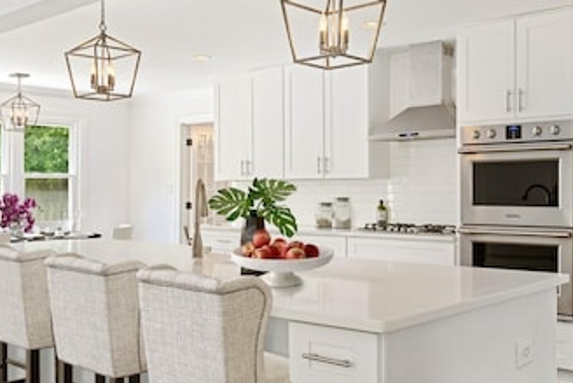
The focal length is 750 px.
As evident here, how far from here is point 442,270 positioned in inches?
127

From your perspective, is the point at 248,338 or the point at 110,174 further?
the point at 110,174

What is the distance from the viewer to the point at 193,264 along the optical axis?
3411 mm

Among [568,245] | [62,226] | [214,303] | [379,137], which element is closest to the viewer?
[214,303]

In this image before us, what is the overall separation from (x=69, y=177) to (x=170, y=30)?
12.9 feet

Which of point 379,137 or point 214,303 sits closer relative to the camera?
point 214,303

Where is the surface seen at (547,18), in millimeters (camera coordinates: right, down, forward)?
(1681, -1115, 5009)

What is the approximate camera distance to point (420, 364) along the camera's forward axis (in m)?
2.18

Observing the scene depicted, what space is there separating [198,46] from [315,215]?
2079 mm

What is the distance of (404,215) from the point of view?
657 cm

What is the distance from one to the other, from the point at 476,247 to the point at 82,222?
522 cm

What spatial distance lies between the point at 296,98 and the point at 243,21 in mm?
1702

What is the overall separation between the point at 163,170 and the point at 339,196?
2.72 meters

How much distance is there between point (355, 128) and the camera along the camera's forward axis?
6.42m

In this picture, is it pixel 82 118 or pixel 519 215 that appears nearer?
pixel 519 215

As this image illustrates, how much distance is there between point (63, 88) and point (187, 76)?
5.86 feet

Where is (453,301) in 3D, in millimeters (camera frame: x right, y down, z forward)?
(509, 339, 2320)

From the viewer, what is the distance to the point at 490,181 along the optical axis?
17.3 ft

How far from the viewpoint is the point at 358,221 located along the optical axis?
6930 millimetres

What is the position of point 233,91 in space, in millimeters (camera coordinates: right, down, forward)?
(-528, -973, 7335)

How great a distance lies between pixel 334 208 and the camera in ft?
22.9

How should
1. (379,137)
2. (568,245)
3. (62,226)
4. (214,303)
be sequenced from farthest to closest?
(62,226) → (379,137) → (568,245) → (214,303)

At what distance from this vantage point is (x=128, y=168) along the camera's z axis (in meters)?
9.37
